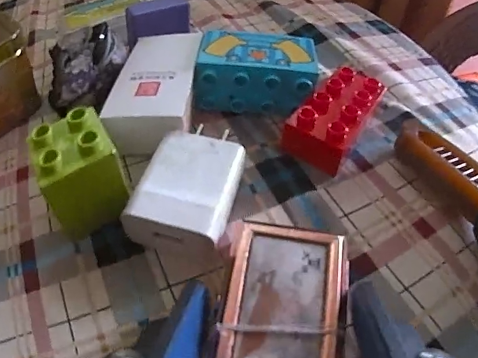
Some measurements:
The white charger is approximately 4 cm in width.
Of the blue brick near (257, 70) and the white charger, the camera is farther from the blue brick.
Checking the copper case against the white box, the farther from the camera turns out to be the white box.
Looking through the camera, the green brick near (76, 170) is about 11 cm away.
